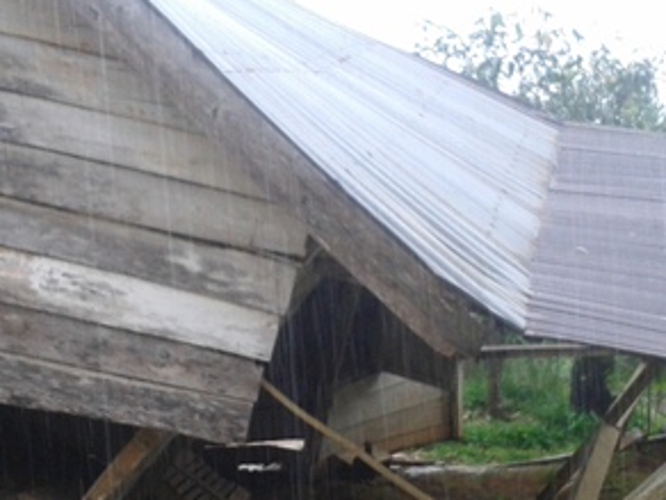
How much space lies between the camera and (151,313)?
22.2 ft

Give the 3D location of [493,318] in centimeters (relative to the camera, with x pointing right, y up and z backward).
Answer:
(59, -25, -598)

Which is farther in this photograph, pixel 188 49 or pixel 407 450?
pixel 407 450

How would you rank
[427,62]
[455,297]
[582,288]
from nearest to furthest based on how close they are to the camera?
1. [455,297]
2. [582,288]
3. [427,62]

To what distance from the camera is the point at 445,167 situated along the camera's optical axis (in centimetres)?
915

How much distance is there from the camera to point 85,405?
6793 mm

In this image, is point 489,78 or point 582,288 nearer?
point 582,288

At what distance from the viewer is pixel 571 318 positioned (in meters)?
6.44

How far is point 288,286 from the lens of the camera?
22.0 feet

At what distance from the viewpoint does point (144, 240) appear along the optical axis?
6790mm

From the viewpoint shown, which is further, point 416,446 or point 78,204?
point 416,446

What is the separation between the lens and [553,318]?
6306mm

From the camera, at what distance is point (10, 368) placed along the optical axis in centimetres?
680

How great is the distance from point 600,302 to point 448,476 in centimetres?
610

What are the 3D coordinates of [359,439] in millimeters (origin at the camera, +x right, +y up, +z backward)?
(199, -1439, -12214)

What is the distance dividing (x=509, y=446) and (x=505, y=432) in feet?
1.15

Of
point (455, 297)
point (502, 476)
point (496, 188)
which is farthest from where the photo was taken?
point (502, 476)

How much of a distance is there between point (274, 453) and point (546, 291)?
5152mm

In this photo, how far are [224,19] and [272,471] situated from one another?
345 cm

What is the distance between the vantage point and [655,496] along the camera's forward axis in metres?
7.26

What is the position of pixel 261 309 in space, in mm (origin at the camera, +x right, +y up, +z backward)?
(-302, -250, -6752)

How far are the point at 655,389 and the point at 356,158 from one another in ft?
28.1

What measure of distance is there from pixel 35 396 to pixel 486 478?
6.56 metres
